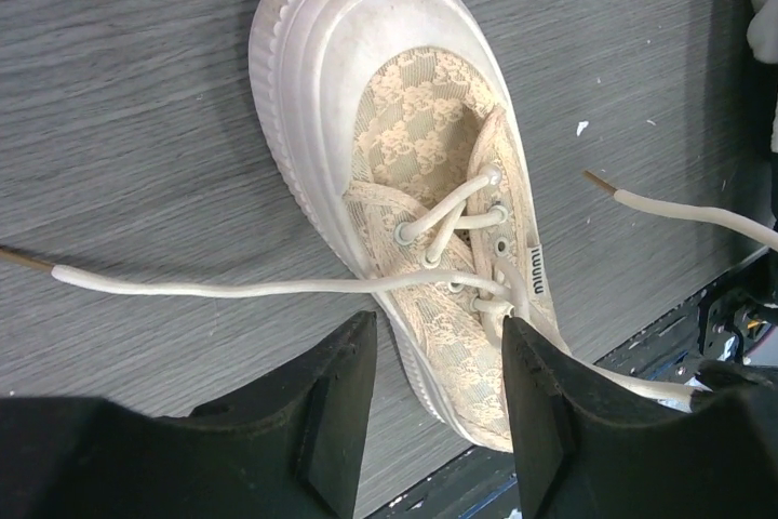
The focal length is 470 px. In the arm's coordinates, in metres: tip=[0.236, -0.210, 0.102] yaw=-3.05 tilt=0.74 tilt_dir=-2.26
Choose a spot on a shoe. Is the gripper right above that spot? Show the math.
Shoe: at (383, 103)
Spot straight below the gripper: (388, 281)
Error right in the picture ≈ 0.002 m
Error up in the picture ≈ 0.063 m
Picture right, in the arm's axes = (cos(yaw), sin(yaw)) = (cos(-3.05), sin(-3.05)) = (-0.996, -0.091)
Picture up, in the arm's axes = (-sin(yaw), cos(yaw)) = (0.091, -0.996)
Move = error right × picture right + error up × picture up = 0.002 × (-0.996, -0.091) + 0.063 × (0.091, -0.996) = (0.004, -0.063) m
New position = tip + move = (0.236, -0.210) + (0.004, -0.063) = (0.240, -0.273) m
Length of the move = √(0.004² + (-0.063)²) = 0.063 m
Lined up (within 0.02 m)? 0.063 ≥ 0.02, so no
